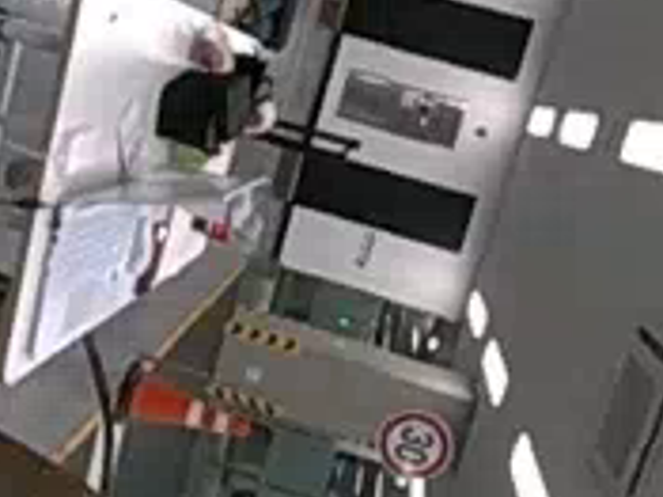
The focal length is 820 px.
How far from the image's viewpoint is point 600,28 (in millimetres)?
7396

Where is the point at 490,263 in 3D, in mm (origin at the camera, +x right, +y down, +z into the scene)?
(1764, 163, 9315)

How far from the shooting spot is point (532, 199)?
807.6 centimetres

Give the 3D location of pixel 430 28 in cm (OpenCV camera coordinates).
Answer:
(110.2, -250.1, 931.0)

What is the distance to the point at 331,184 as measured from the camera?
9503 millimetres

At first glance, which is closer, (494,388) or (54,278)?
(54,278)

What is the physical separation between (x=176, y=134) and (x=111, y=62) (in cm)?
31.8

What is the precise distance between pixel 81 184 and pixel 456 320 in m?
8.704

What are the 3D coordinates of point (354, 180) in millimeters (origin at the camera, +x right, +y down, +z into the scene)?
(247, -794, 9498)

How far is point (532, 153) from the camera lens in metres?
8.738

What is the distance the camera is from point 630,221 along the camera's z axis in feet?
16.889

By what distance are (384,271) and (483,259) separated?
1.142 meters

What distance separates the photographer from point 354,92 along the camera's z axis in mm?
9387

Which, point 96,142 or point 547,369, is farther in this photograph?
point 547,369

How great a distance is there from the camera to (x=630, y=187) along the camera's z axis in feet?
17.508

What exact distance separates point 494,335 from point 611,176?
253.3cm

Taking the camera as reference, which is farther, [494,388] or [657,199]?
[494,388]

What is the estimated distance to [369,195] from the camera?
9516 mm

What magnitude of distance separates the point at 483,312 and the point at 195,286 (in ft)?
11.546

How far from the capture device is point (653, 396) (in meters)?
4.083

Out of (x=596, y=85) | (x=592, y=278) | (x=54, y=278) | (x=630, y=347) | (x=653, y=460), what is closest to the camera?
(x=54, y=278)

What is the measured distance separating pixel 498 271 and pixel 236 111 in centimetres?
741.7

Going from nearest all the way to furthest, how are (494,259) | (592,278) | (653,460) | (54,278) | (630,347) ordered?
(54,278) → (653,460) → (630,347) → (592,278) → (494,259)
